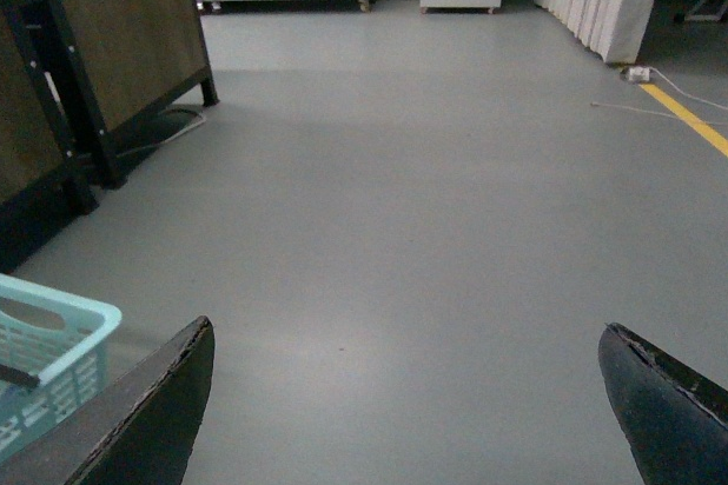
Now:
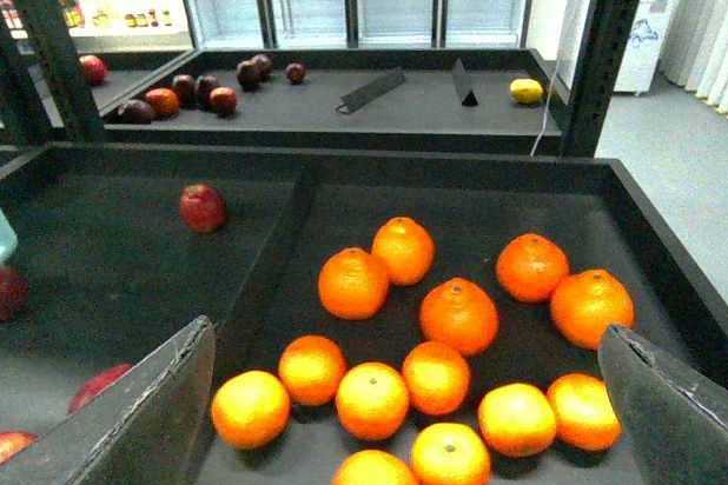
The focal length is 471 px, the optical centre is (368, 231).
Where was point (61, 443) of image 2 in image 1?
on the gripper
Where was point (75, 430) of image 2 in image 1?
on the gripper
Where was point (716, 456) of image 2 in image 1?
on the gripper
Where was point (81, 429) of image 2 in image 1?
on the gripper
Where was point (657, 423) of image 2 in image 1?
on the gripper
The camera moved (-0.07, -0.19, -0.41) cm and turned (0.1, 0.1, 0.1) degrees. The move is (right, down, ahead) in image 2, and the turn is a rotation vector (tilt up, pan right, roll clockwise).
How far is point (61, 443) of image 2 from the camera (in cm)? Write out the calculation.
In image 1: it moves with the camera, so can't triangulate
Estimated depth ≈ 6.4 cm
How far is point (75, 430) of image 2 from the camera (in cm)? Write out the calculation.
In image 1: it moves with the camera, so can't triangulate
Estimated depth ≈ 6.7 cm
